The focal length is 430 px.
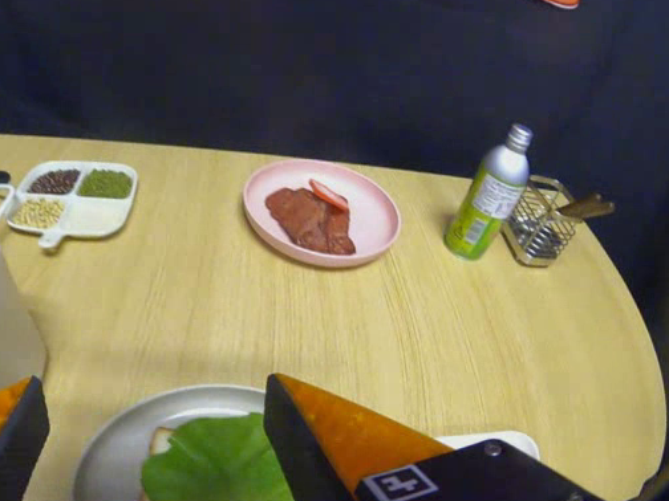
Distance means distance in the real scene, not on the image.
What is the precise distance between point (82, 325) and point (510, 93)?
2.551ft

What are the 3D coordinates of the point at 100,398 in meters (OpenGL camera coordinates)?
(-0.177, -0.146, -0.300)

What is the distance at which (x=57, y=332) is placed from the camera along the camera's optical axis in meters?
0.331

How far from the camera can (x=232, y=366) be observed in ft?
1.203

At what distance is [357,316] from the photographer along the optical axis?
1.491 ft

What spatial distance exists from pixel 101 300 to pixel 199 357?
4.68 inches

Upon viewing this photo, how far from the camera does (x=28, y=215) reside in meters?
0.408

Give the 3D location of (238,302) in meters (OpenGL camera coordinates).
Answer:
(-0.094, -0.060, -0.426)

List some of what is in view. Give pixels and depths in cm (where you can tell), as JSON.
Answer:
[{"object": "grey plate", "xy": [108, 484], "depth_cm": 23.7}, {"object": "white tray", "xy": [519, 442]}, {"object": "pink plate", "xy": [373, 218], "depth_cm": 58.5}, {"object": "leafy greens", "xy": [222, 488]}, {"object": "green-labelled bottle", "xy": [489, 194], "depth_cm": 50.7}, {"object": "wooden table", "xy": [198, 326], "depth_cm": 39.0}]

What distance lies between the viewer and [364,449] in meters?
0.102

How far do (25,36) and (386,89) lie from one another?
2.179ft

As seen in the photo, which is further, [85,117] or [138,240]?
[85,117]

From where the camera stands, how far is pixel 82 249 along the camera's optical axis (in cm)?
41.6

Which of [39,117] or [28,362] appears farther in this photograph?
[39,117]

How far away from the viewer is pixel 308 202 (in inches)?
20.90

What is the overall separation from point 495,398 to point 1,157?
0.755 metres

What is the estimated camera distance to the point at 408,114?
0.730m
